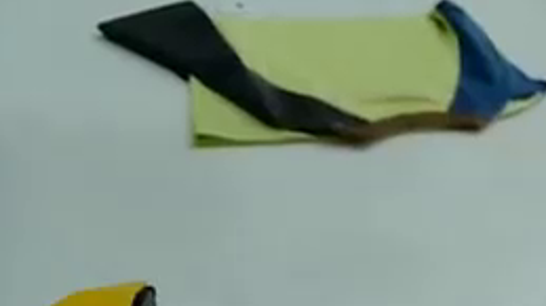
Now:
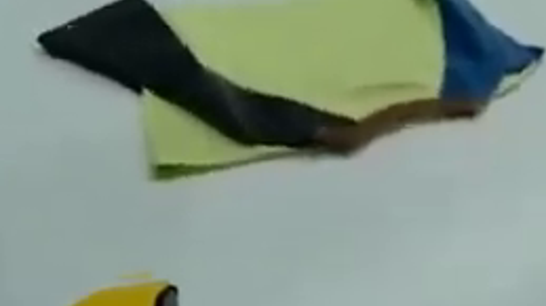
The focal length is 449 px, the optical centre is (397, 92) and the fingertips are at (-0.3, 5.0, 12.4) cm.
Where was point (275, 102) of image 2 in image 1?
[304, 100]
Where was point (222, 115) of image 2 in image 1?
[257, 104]
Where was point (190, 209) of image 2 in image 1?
[223, 179]
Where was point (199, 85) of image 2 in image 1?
[240, 80]
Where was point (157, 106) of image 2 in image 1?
[201, 92]
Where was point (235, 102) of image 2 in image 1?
[268, 96]
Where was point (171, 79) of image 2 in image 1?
[216, 72]
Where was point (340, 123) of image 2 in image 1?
[355, 122]
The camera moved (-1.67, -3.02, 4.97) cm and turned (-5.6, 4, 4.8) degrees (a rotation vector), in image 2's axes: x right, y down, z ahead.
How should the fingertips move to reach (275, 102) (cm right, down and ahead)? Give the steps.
Match in image 1: (304, 100)
Lens distortion: small
Corrected for the turn = (304, 100) rotated by (5.6, -4, -4.8) degrees = (270, 65)
Parallax in y = 65 - 102 = -37 px
Pixels from centre = 65 - 92 = -27 px
Depth = (focal length * move down - pixels from centre * move ahead) / parallax = (449 * (-3.02) - (-27) * 4.97) / (-37) = (-1355.98 - (-134.19)) / (-37) = -1221.79 / (-37) = 33.0 cm
Right of the camera ≈ -9.1 cm
Down from the camera ≈ 0.8 cm
From the fingertips = (right, down, depth) - fingertips = (-9.1, 0.8, 33.0) - (-0.3, 5.0, 12.4) = (-8.8, -4.2, 20.6) cm
Between the fingers? no
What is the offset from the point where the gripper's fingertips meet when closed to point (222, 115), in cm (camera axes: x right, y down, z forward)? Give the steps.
Match in image 1: (257, 104)
Lens distortion: small
Corrected for the turn = (257, 104) rotated by (5.6, -4, -4.8) degrees = (221, 73)
Parallax in y = 73 - 115 = -42 px
Pixels from centre = 73 - 92 = -19 px
Depth = (focal length * move down - pixels from centre * move ahead) / parallax = (449 * (-3.02) - (-19) * 4.97) / (-42) = (-1355.98 - (-94.43)) / (-42) = -1261.55 / (-42) = 30.0 cm
Right of the camera ≈ -12.3 cm
Down from the camera ≈ 1.6 cm
From the fingertips = (right, down, depth) - fingertips = (-12.3, 1.6, 30.0) - (-0.3, 5.0, 12.4) = (-12.0, -3.4, 17.6) cm
Between the fingers? no
